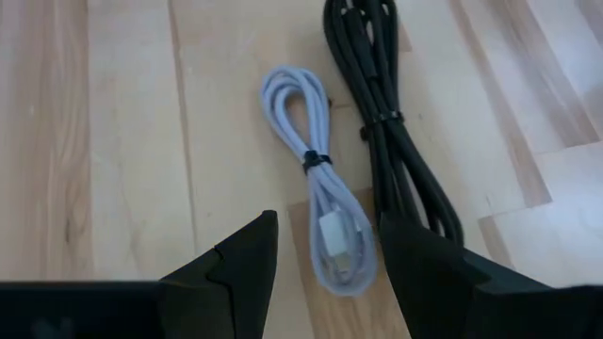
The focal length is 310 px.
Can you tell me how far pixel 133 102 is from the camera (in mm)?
155

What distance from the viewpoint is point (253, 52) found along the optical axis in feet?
0.556

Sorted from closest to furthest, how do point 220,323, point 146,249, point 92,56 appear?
point 220,323 < point 146,249 < point 92,56

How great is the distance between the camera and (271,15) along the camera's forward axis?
0.584ft

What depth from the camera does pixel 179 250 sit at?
136 millimetres

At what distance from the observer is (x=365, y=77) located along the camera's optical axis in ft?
0.476

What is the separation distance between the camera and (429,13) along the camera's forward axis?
187mm

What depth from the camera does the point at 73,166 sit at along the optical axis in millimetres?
143

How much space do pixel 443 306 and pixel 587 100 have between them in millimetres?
188

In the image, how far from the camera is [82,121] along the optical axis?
0.150 m

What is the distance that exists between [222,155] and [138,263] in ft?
0.199

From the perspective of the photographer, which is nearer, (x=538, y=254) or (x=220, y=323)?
(x=220, y=323)

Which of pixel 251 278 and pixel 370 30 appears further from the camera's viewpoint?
pixel 370 30

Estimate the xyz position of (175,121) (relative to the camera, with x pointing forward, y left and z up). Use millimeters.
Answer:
(154, 65, 26)

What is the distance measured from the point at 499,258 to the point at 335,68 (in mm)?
128

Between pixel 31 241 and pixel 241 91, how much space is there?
11.7cm

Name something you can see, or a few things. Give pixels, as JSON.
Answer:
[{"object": "white coiled cable", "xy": [320, 188]}, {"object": "longer black coiled cable", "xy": [386, 122]}]

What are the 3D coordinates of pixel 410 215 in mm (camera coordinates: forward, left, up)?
(131, -46, -18)
